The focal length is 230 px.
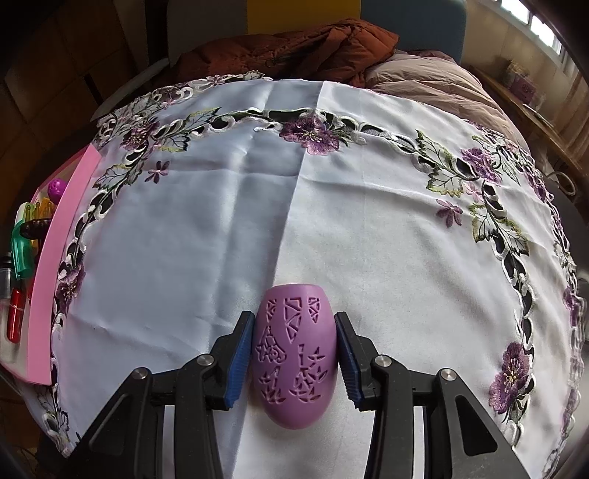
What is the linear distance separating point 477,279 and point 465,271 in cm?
1.4

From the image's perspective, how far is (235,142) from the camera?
18.6 centimetres

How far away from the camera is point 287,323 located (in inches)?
3.92

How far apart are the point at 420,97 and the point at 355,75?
0.504 ft

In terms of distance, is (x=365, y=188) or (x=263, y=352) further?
(x=365, y=188)

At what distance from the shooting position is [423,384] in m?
0.07

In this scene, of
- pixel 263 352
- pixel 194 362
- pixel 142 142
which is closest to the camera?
pixel 194 362

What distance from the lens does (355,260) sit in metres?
0.14

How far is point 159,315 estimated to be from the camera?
4.89 inches

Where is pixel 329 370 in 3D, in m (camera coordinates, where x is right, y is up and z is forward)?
(0.017, -0.051, 0.094)

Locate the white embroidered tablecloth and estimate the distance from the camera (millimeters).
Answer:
(220,220), 152 millimeters

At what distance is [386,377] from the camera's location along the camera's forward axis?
0.219 ft

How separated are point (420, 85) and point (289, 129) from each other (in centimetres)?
33.9

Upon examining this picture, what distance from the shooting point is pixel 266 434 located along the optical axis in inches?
3.77

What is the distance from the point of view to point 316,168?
6.75 inches

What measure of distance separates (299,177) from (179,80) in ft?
1.85

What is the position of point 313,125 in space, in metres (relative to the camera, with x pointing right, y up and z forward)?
(0.020, 0.130, 0.194)

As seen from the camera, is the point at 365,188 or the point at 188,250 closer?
the point at 188,250
